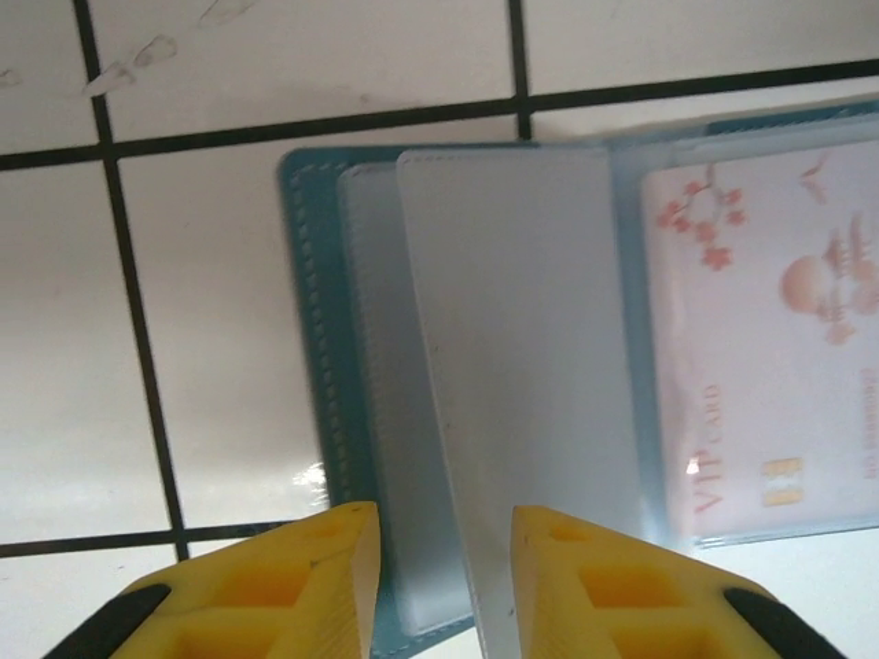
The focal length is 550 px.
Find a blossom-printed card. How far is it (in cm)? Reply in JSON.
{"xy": [764, 243], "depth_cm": 12.0}
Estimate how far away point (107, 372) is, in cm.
13.9
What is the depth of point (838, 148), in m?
0.119
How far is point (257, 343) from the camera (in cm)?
13.6
